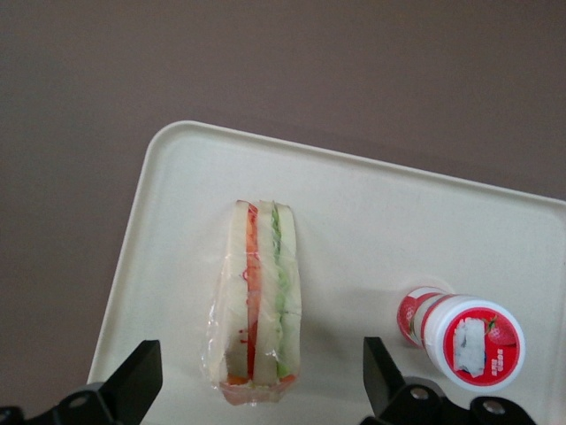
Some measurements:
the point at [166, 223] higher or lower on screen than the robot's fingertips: higher
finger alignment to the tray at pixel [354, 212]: right by 2.7 inches, then up by 1.4 inches
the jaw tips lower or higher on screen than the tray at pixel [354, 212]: lower
